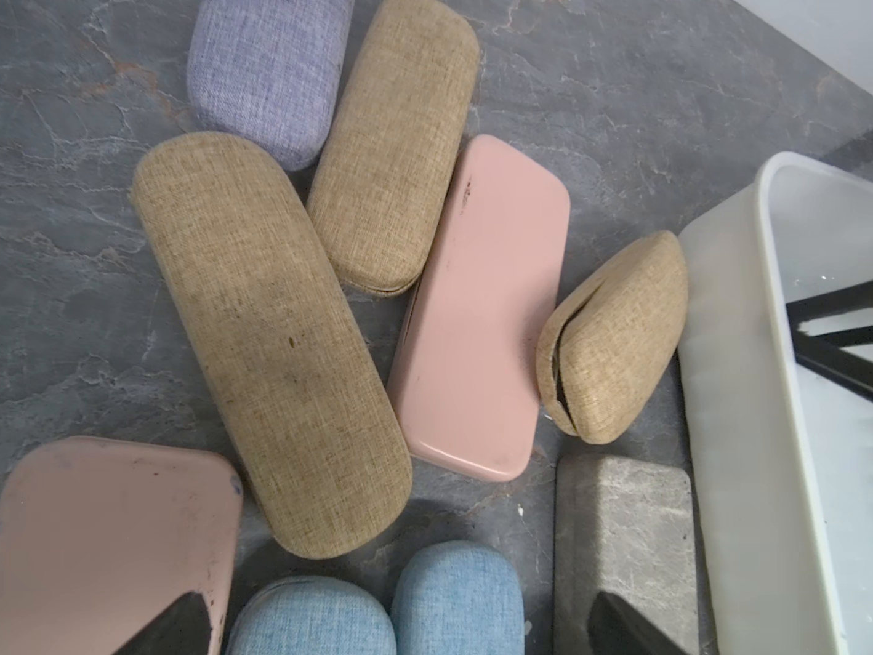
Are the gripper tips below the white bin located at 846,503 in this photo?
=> yes
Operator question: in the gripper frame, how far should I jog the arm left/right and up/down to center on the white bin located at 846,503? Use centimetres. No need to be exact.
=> right: 36 centimetres, then down: 15 centimetres
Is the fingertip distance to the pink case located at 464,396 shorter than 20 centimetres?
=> yes
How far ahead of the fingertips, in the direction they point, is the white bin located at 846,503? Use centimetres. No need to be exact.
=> roughly 19 centimetres
